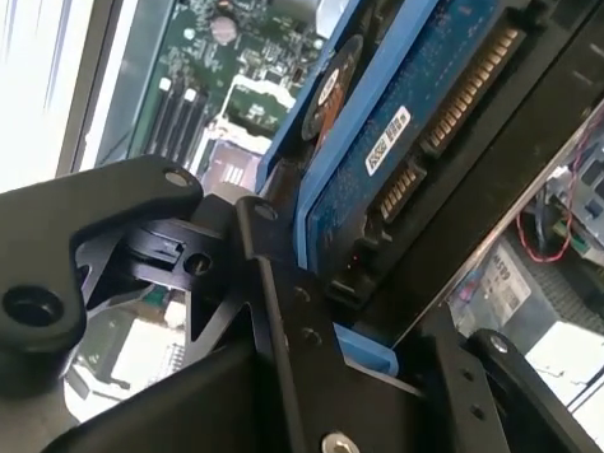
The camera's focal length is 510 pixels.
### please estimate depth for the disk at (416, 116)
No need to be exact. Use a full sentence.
From the lens, the disk at (416, 116) is about 10cm away.

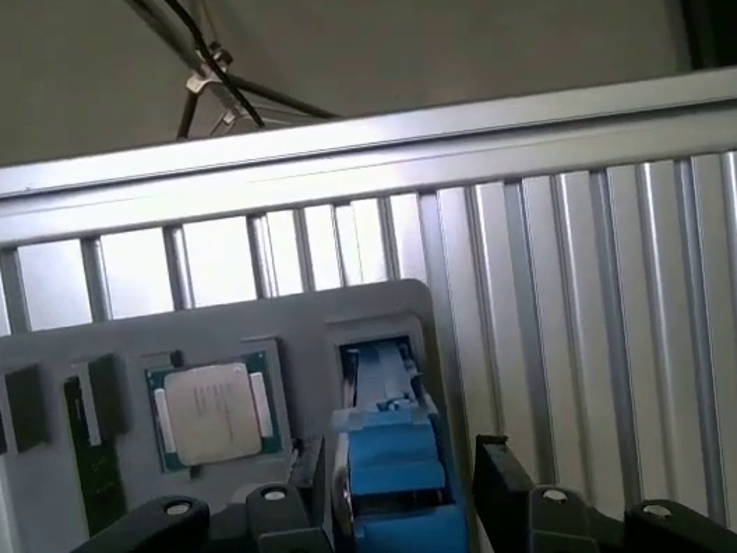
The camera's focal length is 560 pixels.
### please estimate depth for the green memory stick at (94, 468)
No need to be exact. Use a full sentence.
From the lens, the green memory stick at (94, 468) is about 23cm away.

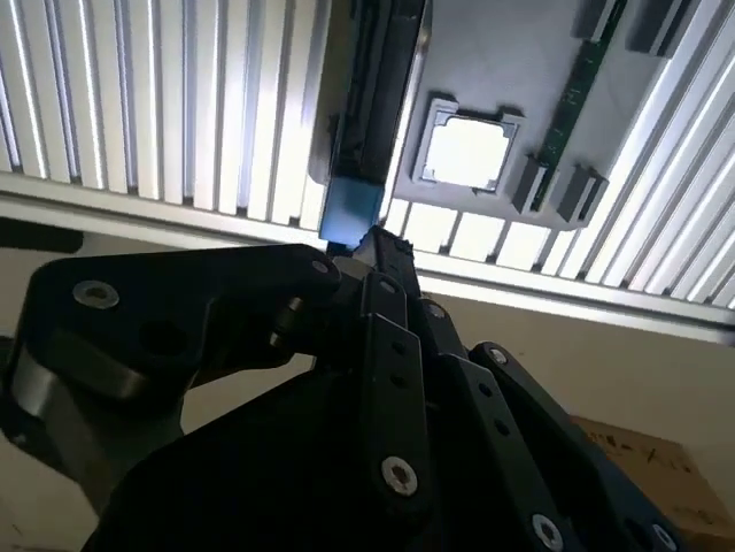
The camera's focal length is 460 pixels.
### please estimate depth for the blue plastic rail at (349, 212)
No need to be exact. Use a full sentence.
From the lens, the blue plastic rail at (349, 212) is about 17cm away.

